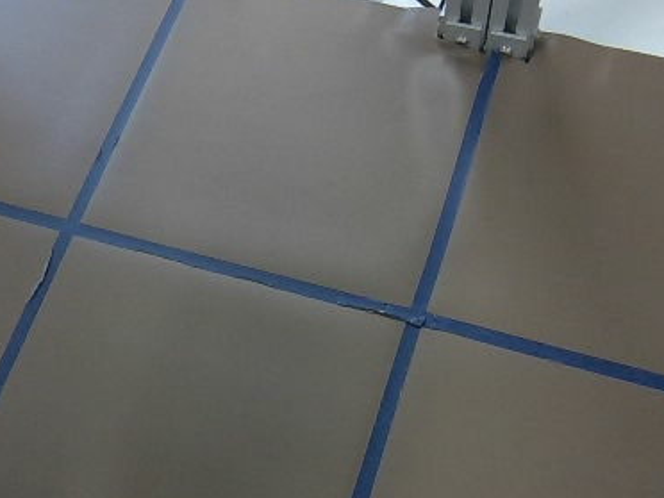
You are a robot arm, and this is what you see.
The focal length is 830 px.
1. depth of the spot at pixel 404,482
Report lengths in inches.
18.7 inches
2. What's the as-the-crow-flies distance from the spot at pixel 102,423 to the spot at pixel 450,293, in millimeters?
231 millimeters
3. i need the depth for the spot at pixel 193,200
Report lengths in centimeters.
56.7 centimeters
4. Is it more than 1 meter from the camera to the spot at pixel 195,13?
no
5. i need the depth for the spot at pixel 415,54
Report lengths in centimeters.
60.8 centimeters
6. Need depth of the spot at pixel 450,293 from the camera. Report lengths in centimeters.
52.6 centimeters
